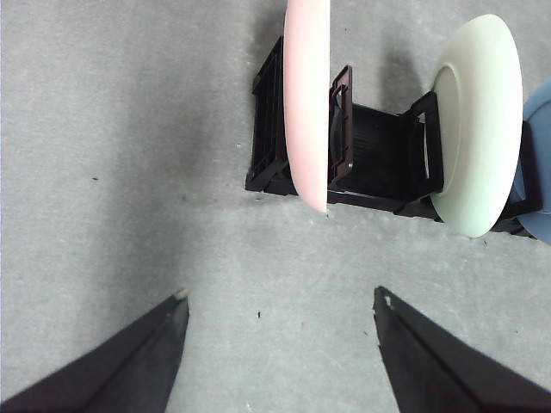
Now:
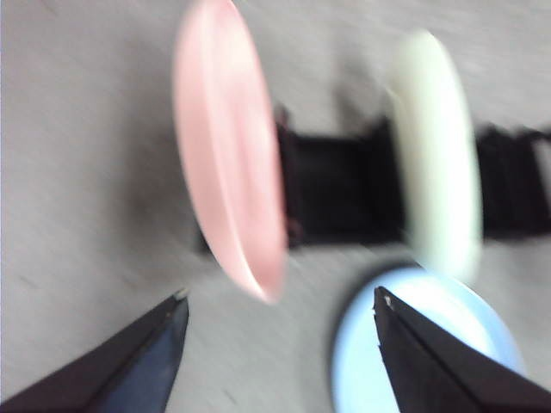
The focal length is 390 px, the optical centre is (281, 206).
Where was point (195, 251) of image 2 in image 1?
[244, 183]
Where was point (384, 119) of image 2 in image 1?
[428, 93]
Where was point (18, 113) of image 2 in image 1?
[108, 33]
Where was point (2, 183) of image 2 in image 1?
[86, 89]
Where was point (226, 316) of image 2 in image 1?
[265, 245]
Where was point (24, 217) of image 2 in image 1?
[102, 121]
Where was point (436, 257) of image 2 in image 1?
[469, 203]
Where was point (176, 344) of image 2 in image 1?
on the gripper
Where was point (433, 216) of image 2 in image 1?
[475, 160]
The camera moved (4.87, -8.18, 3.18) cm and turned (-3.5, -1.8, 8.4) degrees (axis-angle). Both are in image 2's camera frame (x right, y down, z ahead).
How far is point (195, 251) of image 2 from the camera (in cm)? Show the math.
Same point in image 1: (244, 183)
Lens distortion: small
With the camera's turn undone = (244, 183) rotated by (3.5, 1.8, -8.4) degrees = (251, 164)
Parallax in y = 164 - 251 = -87 px
Pixels from centre = 164 - 206 = -42 px
Depth = (focal length * move down - pixels from centre * move ahead) / parallax = (390 * (-8.18) - (-42) * 3.18) / (-87) = (-3190.2 - (-133.56)) / (-87) = -3056.64 / (-87) = 35.1 cm
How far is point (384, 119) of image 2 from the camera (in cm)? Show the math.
Same point in image 1: (428, 93)
Lens distortion: small
With the camera's turn undone = (428, 93) rotated by (3.5, 1.8, -8.4) degrees = (425, 43)
Parallax in y = 43 - 119 = -76 px
Pixels from centre = 43 - 206 = -163 px
Depth = (focal length * move down - pixels from centre * move ahead) / parallax = (390 * (-8.18) - (-163) * 3.18) / (-76) = (-3190.2 - (-518.34)) / (-76) = -2671.86 / (-76) = 35.2 cm
